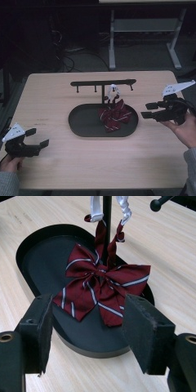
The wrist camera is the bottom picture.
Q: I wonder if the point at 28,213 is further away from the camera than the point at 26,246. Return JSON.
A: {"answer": true}
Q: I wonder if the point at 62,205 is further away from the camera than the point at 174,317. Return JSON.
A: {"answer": true}
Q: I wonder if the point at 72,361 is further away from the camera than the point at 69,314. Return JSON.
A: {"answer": false}
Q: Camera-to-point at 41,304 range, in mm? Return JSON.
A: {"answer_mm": 85}
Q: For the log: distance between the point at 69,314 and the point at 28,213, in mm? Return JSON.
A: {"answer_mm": 347}
